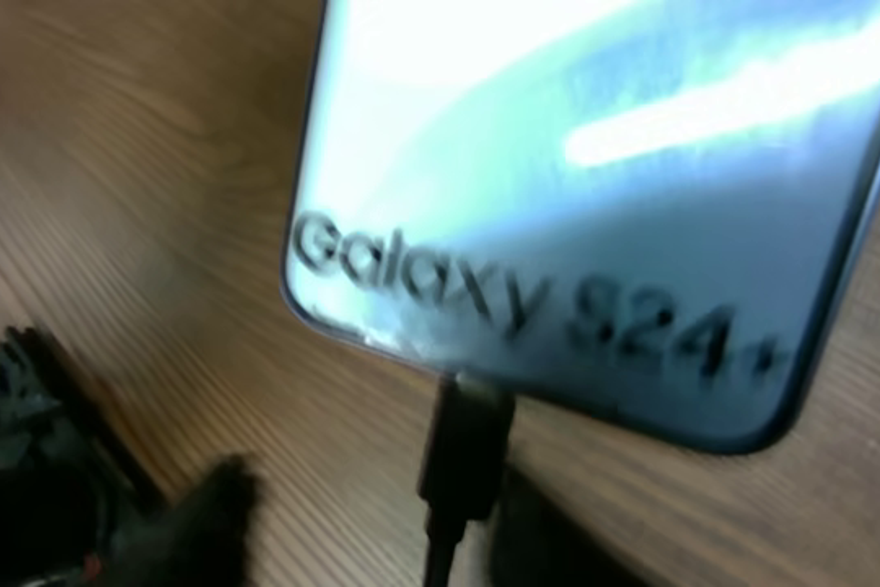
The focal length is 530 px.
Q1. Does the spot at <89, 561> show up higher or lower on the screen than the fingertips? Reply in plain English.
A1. The spot at <89, 561> is lower in the photo.

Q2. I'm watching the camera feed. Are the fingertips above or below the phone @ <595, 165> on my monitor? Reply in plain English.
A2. The fingertips appear below the phone @ <595, 165> in the image.

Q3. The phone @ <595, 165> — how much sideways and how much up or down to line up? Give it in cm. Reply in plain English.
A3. Lining up the fingers on the phone @ <595, 165> means moving them 2.8 cm to the right and 5.8 cm up.

